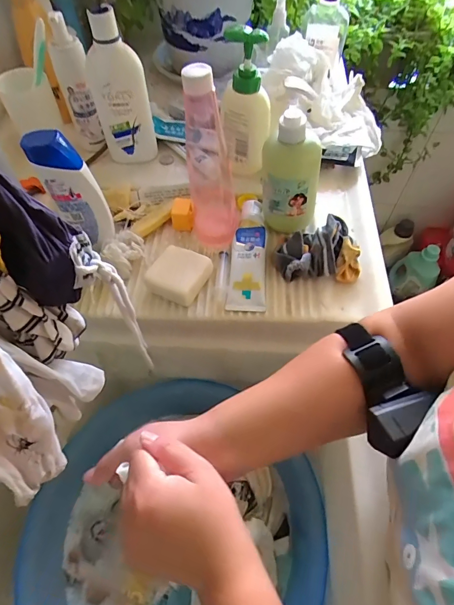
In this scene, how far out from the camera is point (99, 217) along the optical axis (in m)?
0.463

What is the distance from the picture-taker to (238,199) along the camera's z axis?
560 millimetres

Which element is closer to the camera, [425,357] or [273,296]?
[425,357]

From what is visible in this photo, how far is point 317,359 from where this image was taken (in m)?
0.314

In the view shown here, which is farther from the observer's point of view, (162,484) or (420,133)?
(420,133)

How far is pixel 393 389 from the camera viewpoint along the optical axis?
29.0cm

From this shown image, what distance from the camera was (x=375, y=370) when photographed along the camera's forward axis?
0.288 metres

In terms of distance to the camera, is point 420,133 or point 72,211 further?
point 420,133

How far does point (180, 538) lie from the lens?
23.6 centimetres

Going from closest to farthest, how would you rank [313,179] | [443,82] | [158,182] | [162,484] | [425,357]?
[162,484], [425,357], [313,179], [158,182], [443,82]

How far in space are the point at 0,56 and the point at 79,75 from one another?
0.186 metres

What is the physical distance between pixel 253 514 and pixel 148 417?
8.22 inches

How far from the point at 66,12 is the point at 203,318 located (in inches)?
23.97

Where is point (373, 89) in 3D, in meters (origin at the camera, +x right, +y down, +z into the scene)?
(0.418, -0.608, 1.049)

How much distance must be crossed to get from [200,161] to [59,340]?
38.3 centimetres

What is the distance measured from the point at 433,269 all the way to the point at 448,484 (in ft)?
4.688

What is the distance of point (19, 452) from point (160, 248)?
0.321 metres

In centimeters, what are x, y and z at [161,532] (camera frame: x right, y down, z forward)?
(-4.2, 14.7, 23.6)

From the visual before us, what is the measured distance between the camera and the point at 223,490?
0.262m

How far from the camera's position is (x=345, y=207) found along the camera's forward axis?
0.536 meters

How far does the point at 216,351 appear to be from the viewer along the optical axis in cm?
49.1

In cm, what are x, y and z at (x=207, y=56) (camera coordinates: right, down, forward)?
(-3.6, -45.8, 68.6)

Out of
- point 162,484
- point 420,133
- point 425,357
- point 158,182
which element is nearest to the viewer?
point 162,484
